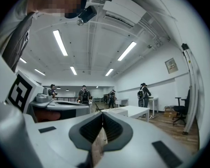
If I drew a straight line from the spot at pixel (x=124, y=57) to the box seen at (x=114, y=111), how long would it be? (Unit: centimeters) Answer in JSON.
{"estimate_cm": 317.7}
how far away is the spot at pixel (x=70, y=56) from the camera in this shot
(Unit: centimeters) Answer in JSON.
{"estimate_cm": 274.0}
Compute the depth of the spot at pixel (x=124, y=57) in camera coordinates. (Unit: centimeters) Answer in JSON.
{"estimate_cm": 294.7}
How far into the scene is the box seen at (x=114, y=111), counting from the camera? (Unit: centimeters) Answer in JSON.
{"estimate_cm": 70.4}
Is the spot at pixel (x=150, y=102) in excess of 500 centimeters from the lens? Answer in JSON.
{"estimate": false}
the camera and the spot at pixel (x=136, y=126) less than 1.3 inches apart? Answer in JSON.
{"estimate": false}
